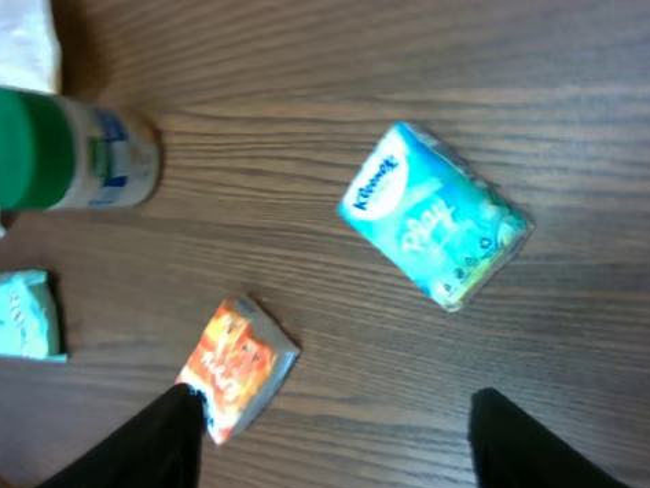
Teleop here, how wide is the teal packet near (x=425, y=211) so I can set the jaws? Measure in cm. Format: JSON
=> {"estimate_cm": 5.1}
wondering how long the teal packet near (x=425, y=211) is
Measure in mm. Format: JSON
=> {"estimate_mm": 75}
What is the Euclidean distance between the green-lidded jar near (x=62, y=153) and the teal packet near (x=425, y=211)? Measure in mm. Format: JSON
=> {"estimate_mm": 195}
